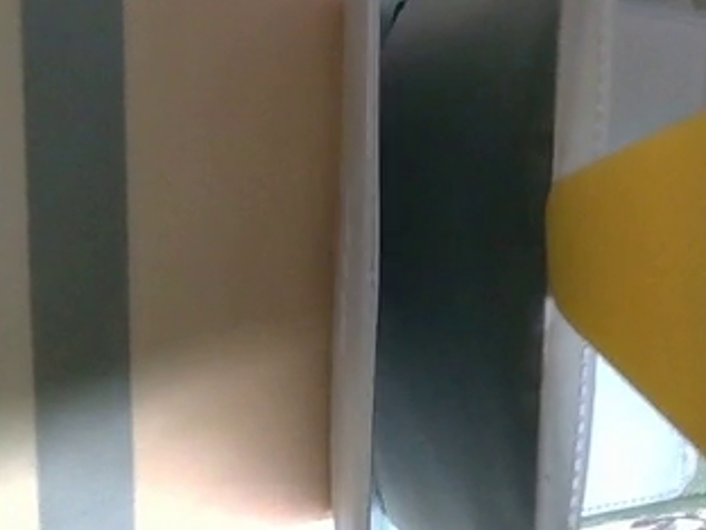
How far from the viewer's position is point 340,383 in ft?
0.45

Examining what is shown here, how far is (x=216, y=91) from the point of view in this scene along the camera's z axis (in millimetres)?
139

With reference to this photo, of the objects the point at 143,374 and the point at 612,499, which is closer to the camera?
the point at 143,374

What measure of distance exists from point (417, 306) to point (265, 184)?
0.03 meters

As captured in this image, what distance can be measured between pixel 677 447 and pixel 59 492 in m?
0.12

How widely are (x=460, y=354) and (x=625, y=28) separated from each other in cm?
8.2

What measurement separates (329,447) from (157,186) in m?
0.05

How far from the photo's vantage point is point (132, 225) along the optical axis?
0.14m

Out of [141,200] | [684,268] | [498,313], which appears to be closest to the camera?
[684,268]

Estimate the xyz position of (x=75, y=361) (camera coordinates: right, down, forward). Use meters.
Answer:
(-0.040, 0.014, 0.137)

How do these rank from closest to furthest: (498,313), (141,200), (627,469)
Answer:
(498,313) → (141,200) → (627,469)

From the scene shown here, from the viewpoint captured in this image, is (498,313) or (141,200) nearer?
(498,313)

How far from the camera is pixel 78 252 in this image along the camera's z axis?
0.14 meters

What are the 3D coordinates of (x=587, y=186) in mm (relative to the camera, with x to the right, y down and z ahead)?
(23, -8, 85)

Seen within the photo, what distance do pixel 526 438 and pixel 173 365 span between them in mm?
62

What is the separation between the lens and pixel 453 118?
117mm

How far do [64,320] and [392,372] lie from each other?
51mm

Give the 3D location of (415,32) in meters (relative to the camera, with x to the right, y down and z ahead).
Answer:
(0.009, -0.034, 0.131)

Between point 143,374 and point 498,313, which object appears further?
point 143,374

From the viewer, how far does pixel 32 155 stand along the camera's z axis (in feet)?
0.43

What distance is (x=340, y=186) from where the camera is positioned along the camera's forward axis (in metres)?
0.14

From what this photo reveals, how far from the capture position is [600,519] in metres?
0.18

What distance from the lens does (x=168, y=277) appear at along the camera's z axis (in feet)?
0.46
